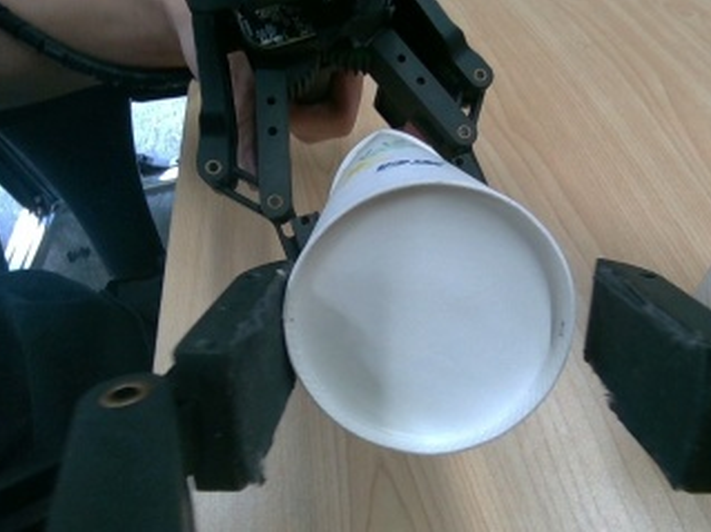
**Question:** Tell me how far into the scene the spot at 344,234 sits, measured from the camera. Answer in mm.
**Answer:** 83

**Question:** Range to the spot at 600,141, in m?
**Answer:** 0.283

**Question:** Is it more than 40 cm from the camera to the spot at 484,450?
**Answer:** no

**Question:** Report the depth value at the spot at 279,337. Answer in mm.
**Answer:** 86

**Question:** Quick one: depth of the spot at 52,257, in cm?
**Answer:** 128.8

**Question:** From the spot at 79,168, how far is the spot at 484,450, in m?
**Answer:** 0.422

